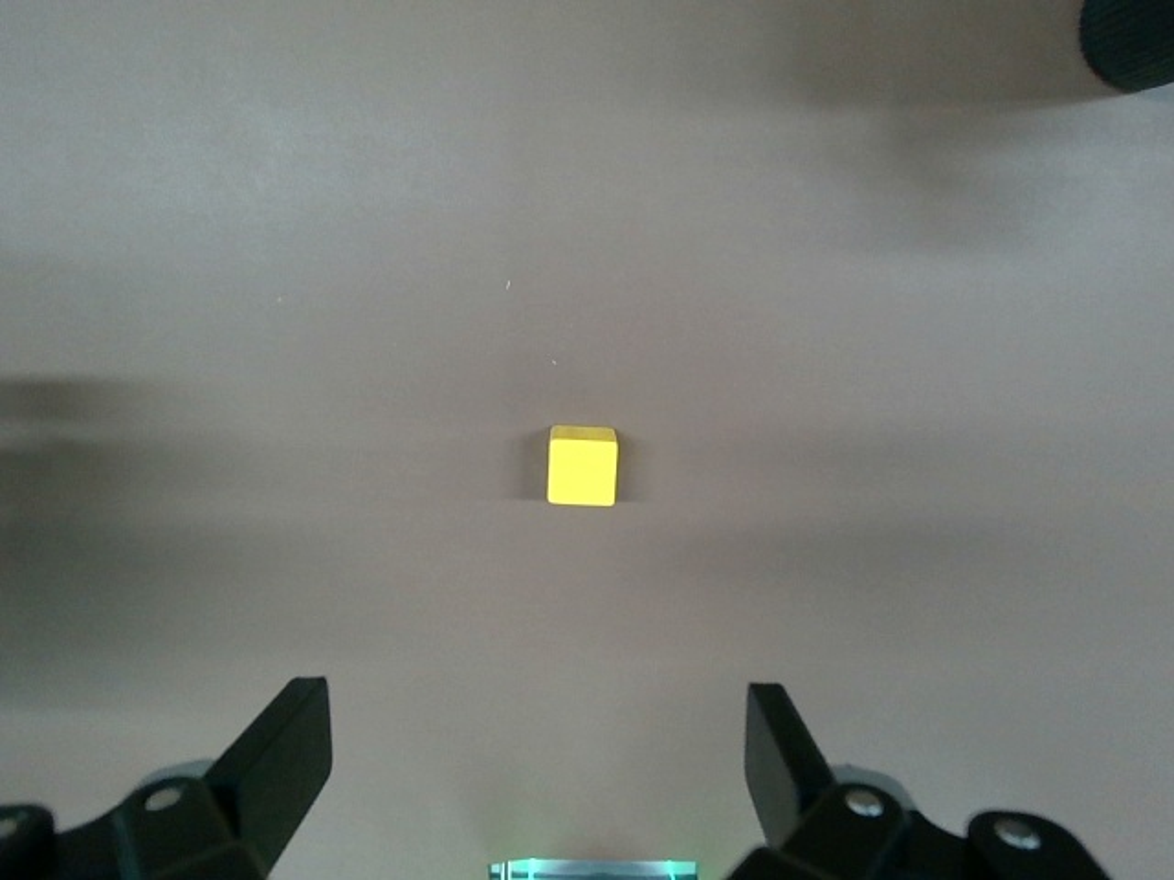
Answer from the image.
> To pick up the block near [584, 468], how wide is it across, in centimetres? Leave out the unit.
5.1
